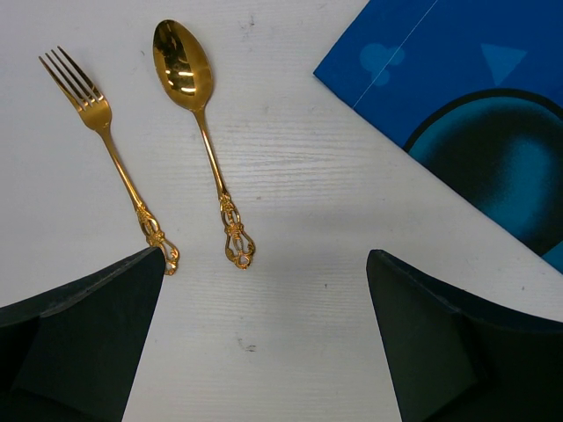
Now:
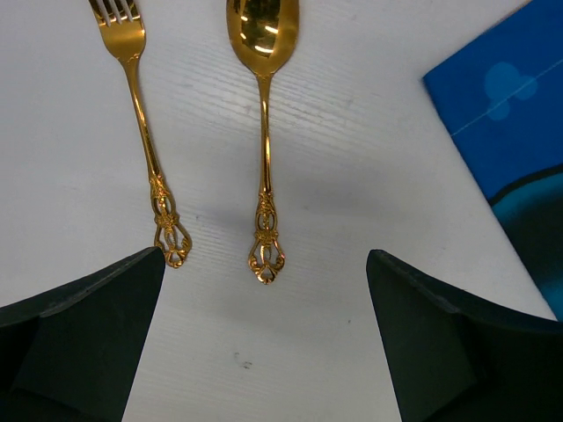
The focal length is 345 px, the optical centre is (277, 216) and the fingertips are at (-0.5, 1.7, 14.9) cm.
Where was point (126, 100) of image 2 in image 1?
[105, 157]
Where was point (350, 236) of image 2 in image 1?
[302, 214]
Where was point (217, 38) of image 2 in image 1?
[158, 93]
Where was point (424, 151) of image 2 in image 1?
[336, 127]
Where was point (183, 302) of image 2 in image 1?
[183, 302]
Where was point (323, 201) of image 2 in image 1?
[270, 189]
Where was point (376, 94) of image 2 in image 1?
[283, 97]
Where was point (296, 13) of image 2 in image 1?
[204, 57]
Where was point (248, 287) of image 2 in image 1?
[231, 276]
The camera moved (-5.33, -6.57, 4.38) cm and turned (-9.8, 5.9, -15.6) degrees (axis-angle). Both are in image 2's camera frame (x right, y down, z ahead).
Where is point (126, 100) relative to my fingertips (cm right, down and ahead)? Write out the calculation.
In image 1: (105, 157)
Lens distortion: small
With the camera's turn undone = (105, 157) rotated by (9.8, -5.9, 15.6) degrees = (80, 33)
Shift in y = 33 − 100 = -67 px
Pixels from centre = 33 − 216 = -183 px
Depth = (focal length × move down − pixels from centre × move ahead) ÷ shift = (345 × (-6.57) − (-183) × 4.38) ÷ (-67) = (-2266.65 − (-801.54)) ÷ (-67) = -1465.11 ÷ (-67) = 21.9 cm
Right of the camera = (x − centre x) × depth ÷ focal length = (126 − 277) × 21.9 ÷ 345 = -9.6 cm
Down from the camera = (y − centre y) × depth ÷ focal length = (100 − 216) × 21.9 ÷ 345 = -7.4 cm
From the fingertips = (right, down, depth) − fingertips = (-9.6, -7.4, 21.9) − (-0.5, 1.7, 14.9) = (-9.1, -9.1, 7.0) cm
If I closed now, would that point be between the fingertips? no
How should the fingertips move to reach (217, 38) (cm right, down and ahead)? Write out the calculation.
In image 1: (158, 93)
Lens distortion: small
With the camera's turn undone = (158, 93) rotated by (9.8, -5.9, 15.6) degrees = (156, -22)
Shift in x = 156 − 217 = -61 px
Pixels from centre = 156 − 277 = -121 px
Depth = (focal length × move right − pixels from centre × move ahead) ÷ shift = (345 × (-5.33) − (-121) × 4.38) ÷ (-61) = (-1838.85 − (-529.98)) ÷ (-61) = -1308.87 ÷ (-61) = 21.5 cm
Right of the camera = (x − centre x) × depth ÷ focal length = (217 − 277) × 21.5 ÷ 345 = -3.7 cm
Down from the camera = (y − centre y) × depth ÷ focal length = (38 − 216) × 21.5 ÷ 345 = -11.1 cm
From the fingertips = (right, down, depth) − fingertips = (-3.7, -11.1, 21.5) − (-0.5, 1.7, 14.9) = (-3.2, -12.8, 6.6) cm
If I closed now, would that point be between the fingertips? no
